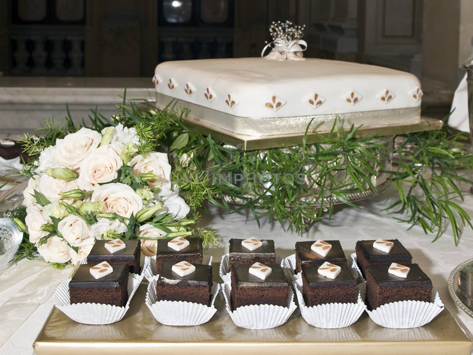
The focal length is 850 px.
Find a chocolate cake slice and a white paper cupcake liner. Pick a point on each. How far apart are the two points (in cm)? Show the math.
Chocolate cake slice: pixel (396, 284), depth ≈ 73.7 cm
White paper cupcake liner: pixel (93, 308), depth ≈ 72.6 cm
Difference across the image ≈ 26.1 cm
Depth difference = 73.7 - 72.6 = 1.1 cm
Straight-line distance = sqrt(difference across the image^2 + depth difference^2) = sqrt(26.1^2 + 1.1^2) = 26.1 cm
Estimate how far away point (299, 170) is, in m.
0.917
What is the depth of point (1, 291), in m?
0.832
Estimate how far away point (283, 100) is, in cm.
92.4
